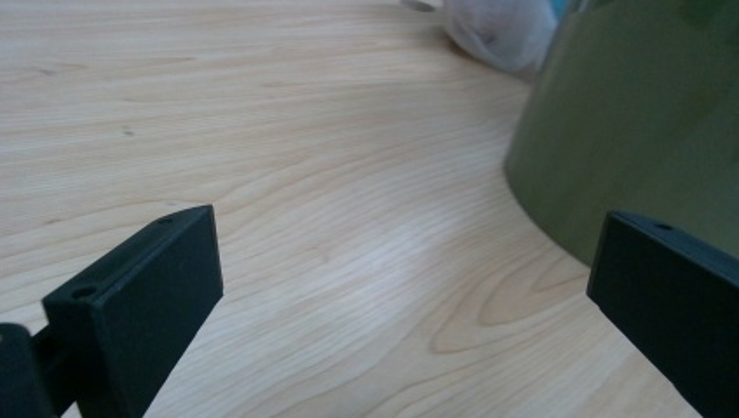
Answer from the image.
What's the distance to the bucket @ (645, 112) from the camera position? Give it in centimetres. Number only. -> 16.5
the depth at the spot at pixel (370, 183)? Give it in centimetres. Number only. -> 22.5
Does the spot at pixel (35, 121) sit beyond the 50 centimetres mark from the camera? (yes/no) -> no
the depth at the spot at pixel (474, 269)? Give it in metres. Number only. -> 0.192
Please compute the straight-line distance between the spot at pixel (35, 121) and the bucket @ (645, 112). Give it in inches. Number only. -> 12.4
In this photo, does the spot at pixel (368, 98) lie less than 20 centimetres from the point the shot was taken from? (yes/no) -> no
